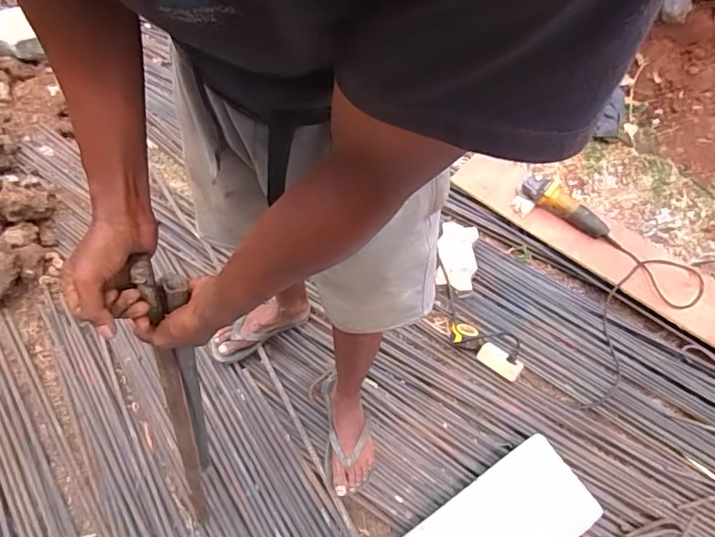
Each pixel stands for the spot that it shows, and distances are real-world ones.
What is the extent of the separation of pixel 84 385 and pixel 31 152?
91.8 cm

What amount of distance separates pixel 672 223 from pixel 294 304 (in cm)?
139.1

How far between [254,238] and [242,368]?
91.5 cm

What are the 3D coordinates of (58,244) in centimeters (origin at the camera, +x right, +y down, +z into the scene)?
(-91.5, -7.3, 155.2)

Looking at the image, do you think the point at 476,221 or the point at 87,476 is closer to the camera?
the point at 87,476

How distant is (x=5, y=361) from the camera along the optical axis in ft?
4.424

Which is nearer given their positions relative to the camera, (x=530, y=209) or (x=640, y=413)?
(x=640, y=413)

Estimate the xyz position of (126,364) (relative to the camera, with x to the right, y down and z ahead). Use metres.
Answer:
(-0.612, 0.256, 1.344)

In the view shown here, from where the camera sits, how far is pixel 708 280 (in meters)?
1.521

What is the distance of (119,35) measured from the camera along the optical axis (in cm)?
43.6

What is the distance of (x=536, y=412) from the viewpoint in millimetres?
1370

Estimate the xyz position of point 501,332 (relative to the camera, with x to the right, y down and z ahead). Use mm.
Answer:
(425, 188, 1494)

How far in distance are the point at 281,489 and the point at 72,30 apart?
1062 millimetres

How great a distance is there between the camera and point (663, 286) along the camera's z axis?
1.481 m

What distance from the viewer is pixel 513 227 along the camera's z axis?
1625mm

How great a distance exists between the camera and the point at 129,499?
1.205m

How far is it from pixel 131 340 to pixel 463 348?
2.977ft

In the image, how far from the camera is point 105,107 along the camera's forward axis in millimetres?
445

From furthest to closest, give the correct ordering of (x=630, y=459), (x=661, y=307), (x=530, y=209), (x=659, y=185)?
(x=659, y=185)
(x=530, y=209)
(x=661, y=307)
(x=630, y=459)

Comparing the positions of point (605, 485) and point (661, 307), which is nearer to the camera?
point (605, 485)

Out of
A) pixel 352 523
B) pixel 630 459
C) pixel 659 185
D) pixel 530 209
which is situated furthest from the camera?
pixel 659 185

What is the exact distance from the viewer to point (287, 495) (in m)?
1.191

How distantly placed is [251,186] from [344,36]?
1.639 feet
